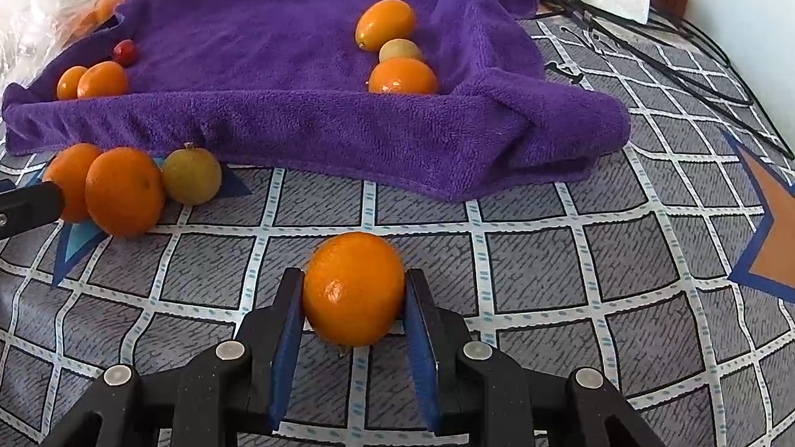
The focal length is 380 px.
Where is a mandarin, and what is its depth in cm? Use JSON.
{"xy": [354, 287], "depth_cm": 10.0}
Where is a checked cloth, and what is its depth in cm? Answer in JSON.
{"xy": [529, 275], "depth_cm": 12.4}
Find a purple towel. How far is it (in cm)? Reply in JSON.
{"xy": [284, 122], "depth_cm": 15.5}
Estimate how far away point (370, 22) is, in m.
0.216
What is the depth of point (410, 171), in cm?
15.5
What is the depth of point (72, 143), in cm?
19.4
